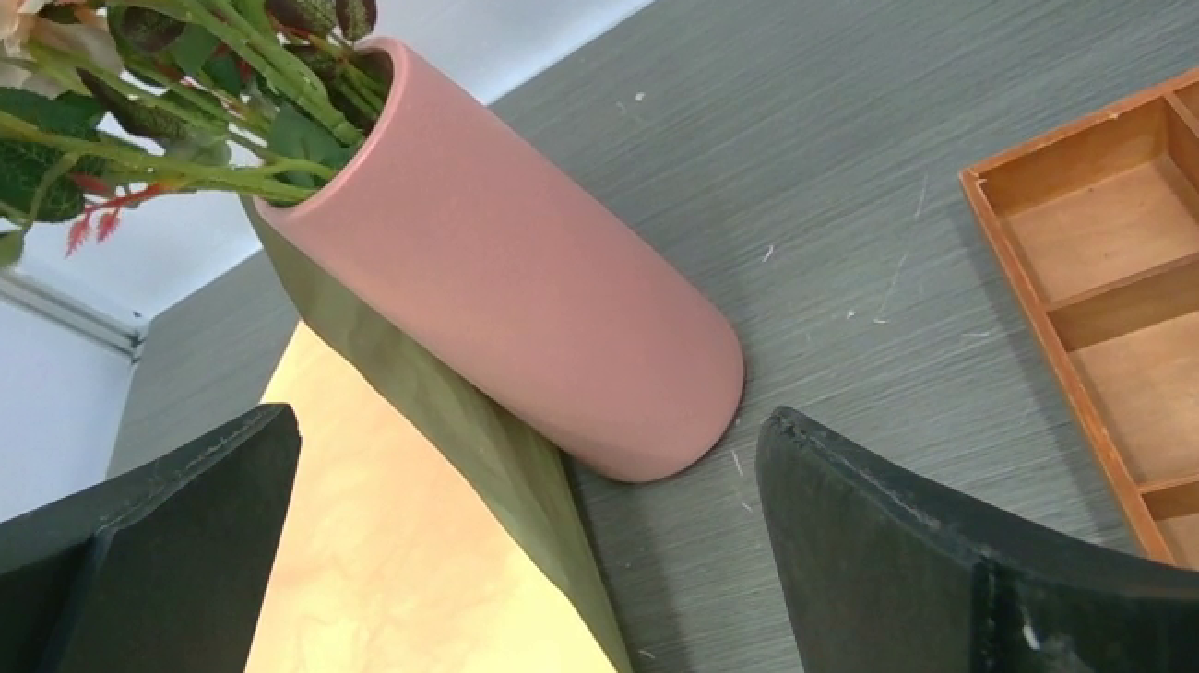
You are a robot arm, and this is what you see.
Exceeds 7.1 cm in width: the vase at pixel [451, 225]?
1. No
2. Yes
2. Yes
Need depth of the vase at pixel [451, 225] from the camera.
1. 30.9 cm
2. 14.1 cm
1. 30.9 cm
